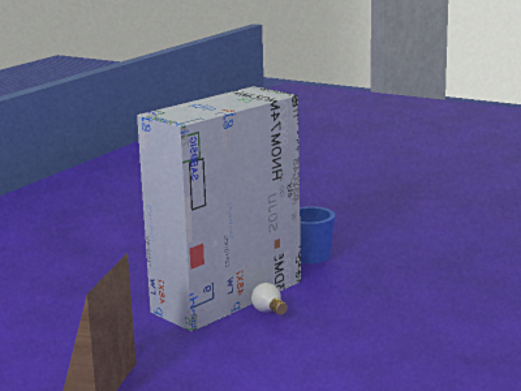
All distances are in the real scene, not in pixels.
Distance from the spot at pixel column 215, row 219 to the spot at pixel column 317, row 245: 166 mm
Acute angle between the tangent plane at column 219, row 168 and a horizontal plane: 90°
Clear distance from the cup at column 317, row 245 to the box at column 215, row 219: 29 mm
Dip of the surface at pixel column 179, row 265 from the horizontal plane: 90°
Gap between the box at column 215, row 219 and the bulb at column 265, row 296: 6 mm
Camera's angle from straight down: 71°
